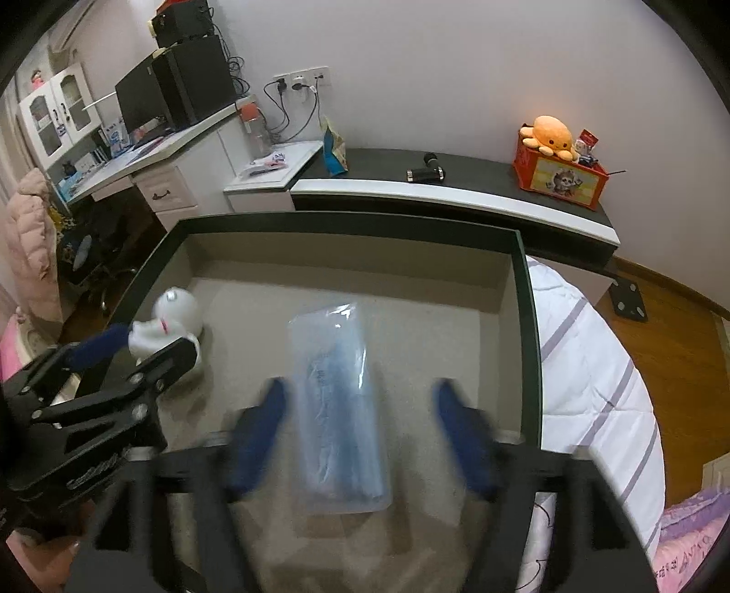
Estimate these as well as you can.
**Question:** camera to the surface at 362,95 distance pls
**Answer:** About 0.85 metres.

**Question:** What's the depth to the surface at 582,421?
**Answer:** About 0.13 metres.

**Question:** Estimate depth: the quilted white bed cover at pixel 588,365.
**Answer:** About 0.15 metres.

